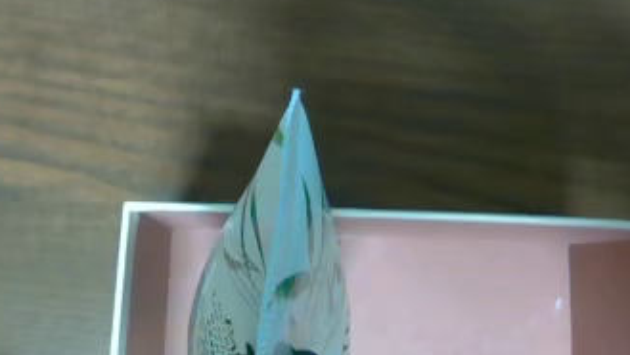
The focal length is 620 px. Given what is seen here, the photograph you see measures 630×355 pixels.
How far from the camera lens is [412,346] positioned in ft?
0.943

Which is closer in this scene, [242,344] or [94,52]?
[242,344]

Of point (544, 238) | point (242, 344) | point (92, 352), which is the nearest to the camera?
point (242, 344)

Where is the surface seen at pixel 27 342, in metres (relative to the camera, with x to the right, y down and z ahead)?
(-0.132, 0.076, 0.277)

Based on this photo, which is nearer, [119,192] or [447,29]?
[119,192]

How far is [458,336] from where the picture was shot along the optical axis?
290 mm

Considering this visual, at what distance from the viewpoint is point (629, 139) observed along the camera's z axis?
1.028ft

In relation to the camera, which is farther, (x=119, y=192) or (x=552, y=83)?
(x=552, y=83)

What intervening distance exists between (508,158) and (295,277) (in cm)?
23.3

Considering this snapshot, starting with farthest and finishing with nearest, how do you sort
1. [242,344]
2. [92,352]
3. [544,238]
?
1. [544,238]
2. [92,352]
3. [242,344]

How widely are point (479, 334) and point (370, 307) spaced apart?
51mm

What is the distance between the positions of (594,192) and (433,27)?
0.367 feet

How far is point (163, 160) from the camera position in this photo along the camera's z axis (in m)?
0.296

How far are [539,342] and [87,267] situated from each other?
0.695 feet

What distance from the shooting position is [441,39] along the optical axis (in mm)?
316

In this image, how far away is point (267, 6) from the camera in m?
0.313

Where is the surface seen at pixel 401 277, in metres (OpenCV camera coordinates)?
(0.039, 0.046, 0.292)

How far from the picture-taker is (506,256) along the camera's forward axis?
0.976 feet

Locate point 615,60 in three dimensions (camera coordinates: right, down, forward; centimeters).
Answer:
(15.0, -5.9, 32.0)

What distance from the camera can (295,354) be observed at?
91 mm

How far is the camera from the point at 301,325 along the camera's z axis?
97mm

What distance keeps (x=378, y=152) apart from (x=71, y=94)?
0.153m

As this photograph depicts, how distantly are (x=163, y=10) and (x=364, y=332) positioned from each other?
185mm
